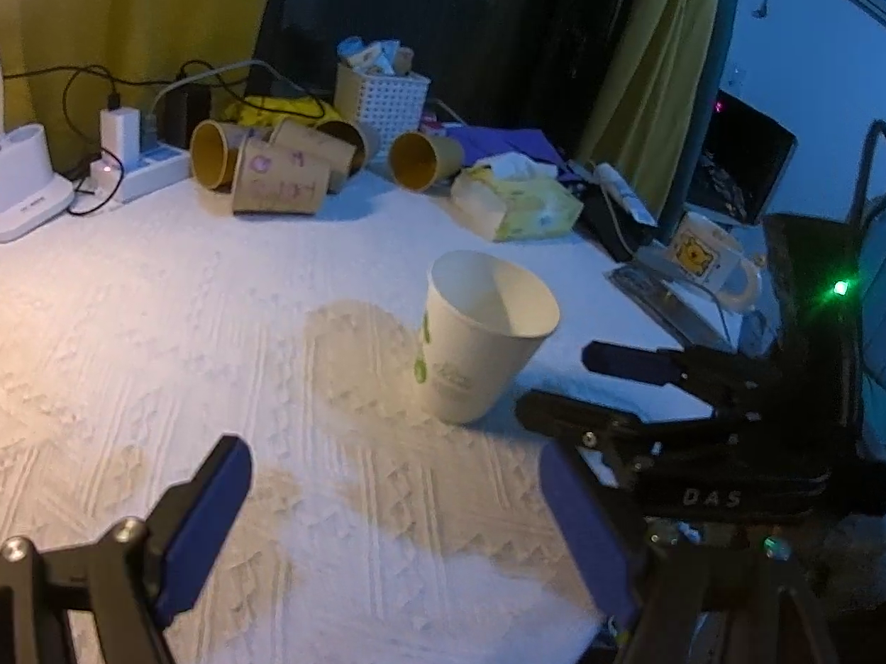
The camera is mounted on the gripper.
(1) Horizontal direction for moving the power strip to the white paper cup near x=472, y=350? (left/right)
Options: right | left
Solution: right
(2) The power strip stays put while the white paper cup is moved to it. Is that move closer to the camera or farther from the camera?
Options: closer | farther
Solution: farther
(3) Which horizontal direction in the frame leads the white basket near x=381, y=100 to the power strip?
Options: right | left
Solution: left
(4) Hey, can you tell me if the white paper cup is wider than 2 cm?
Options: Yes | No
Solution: Yes
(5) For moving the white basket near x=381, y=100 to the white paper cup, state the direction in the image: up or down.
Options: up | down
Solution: down
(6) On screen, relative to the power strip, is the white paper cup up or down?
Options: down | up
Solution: down
